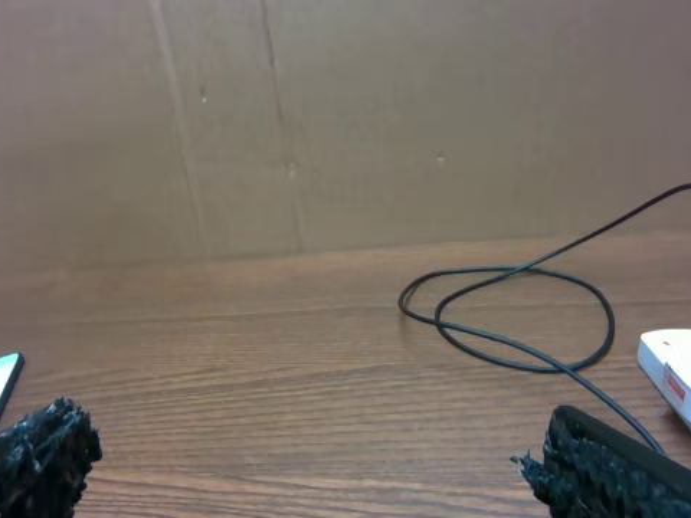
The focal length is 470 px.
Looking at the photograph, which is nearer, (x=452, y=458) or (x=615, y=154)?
(x=452, y=458)

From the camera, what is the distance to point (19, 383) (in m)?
0.446

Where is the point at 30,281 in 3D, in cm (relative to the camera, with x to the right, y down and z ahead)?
(-48.5, 3.4, 69.0)

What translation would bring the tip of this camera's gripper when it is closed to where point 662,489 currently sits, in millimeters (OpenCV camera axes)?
(49, -2, -28)

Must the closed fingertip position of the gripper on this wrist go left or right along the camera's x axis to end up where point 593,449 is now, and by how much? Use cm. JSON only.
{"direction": "right", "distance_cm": 4.7}

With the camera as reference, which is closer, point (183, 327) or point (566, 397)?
point (566, 397)

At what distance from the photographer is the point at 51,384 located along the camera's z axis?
43.7cm

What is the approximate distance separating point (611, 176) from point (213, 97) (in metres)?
0.494

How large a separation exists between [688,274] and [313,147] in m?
0.427

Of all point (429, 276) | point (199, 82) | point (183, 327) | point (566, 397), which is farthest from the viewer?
point (199, 82)

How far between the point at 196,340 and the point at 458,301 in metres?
0.274

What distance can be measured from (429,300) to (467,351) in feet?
0.310

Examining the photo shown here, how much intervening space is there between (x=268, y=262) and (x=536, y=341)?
355mm

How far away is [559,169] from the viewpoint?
570 mm

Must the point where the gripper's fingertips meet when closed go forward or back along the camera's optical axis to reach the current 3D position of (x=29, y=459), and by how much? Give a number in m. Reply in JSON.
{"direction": "back", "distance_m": 0.023}

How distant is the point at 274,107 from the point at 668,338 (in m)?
0.468

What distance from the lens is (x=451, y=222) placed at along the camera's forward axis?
24.06 inches

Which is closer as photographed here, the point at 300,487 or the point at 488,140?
the point at 300,487

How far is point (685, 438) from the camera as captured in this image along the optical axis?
30.3 centimetres

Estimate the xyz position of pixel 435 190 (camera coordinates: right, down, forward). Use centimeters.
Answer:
(11.3, -8.7, 59.7)

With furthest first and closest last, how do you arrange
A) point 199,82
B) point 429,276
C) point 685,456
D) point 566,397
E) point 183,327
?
point 199,82
point 429,276
point 183,327
point 566,397
point 685,456

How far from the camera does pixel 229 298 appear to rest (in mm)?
554

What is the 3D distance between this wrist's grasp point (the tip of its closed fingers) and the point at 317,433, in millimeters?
265

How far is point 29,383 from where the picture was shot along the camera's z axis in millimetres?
444

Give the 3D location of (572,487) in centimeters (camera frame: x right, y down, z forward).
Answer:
(4.2, 4.2, 8.8)

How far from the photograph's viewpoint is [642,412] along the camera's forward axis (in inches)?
12.82

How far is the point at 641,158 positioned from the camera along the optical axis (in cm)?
55.5
